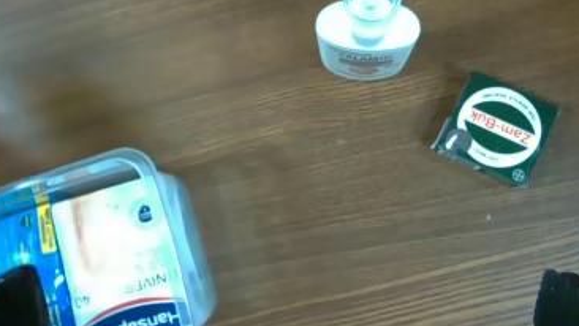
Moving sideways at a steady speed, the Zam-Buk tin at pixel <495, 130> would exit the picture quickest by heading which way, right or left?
Right.
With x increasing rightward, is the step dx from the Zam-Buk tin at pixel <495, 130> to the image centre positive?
No.
